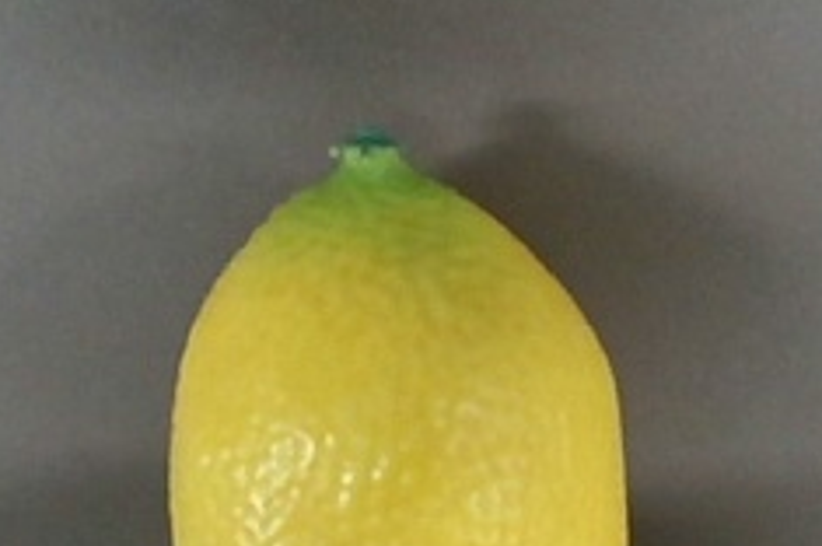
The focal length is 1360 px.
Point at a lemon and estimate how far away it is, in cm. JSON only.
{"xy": [397, 449], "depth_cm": 16.2}
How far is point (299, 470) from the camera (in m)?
0.164
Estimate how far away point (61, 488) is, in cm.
23.4
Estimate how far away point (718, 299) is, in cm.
21.0
